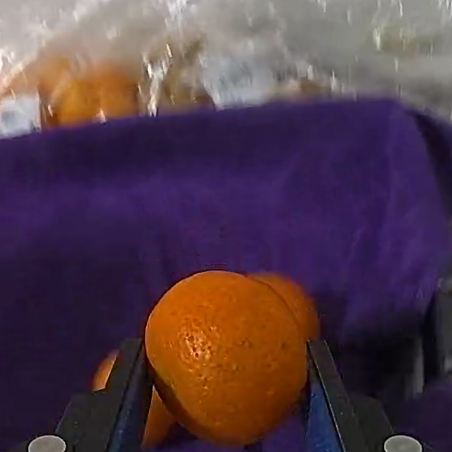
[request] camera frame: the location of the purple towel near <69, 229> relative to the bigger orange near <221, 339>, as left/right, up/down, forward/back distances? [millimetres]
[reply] left 87 mm, then up 21 mm, then forward 173 mm
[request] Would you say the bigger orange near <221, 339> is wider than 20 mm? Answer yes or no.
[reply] yes
